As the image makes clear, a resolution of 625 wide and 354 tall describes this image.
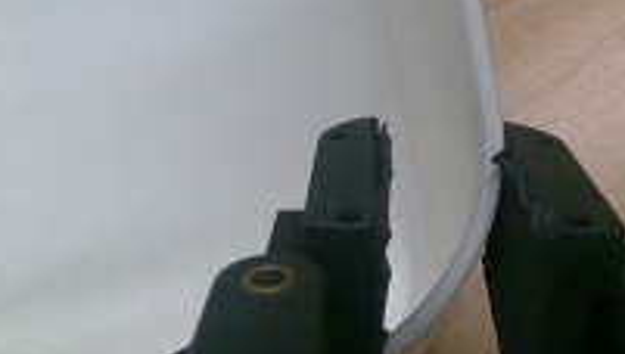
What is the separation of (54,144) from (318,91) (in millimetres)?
84

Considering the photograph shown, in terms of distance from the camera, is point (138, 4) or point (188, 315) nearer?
point (188, 315)

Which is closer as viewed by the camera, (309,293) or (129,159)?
(309,293)

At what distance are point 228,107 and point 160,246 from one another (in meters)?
0.047

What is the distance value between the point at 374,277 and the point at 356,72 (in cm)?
13.3

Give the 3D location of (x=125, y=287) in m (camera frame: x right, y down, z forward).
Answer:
(-0.052, 0.031, 0.196)

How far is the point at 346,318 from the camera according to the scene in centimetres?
8.2

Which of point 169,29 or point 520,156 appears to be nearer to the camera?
point 520,156

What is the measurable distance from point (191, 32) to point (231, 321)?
0.168 m

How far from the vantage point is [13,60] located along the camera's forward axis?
234mm

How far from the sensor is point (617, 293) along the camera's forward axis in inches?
2.88

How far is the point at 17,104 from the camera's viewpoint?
0.747 ft

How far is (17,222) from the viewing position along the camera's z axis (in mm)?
212

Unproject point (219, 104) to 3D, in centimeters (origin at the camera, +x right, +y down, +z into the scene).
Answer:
(-2.8, -2.2, 21.3)

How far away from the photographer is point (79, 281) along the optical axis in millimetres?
200

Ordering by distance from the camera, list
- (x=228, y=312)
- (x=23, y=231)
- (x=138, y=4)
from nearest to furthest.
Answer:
(x=228, y=312)
(x=23, y=231)
(x=138, y=4)

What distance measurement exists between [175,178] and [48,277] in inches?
1.79

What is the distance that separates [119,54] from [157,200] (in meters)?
0.054

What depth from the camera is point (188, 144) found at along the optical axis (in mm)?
210

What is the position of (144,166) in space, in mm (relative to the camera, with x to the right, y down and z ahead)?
(-50, -3, 210)

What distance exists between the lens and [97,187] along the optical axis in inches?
8.29

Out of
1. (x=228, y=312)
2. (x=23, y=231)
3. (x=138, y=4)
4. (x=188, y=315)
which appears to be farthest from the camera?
(x=138, y=4)

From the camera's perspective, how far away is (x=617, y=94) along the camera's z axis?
193mm
